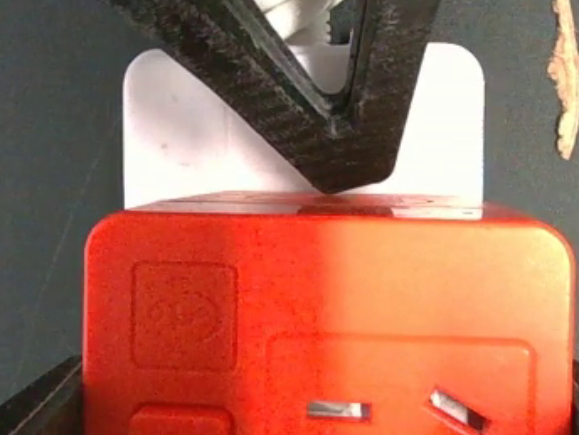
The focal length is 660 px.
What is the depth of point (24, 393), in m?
0.082
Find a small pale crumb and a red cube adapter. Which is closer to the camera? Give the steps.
Small pale crumb: at (564, 66), depth ≈ 15.6 cm
Red cube adapter: at (329, 378), depth ≈ 7.8 cm
Depths: 7.8 < 15.6
Closer to the camera: red cube adapter
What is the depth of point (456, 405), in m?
0.077
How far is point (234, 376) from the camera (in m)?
0.079
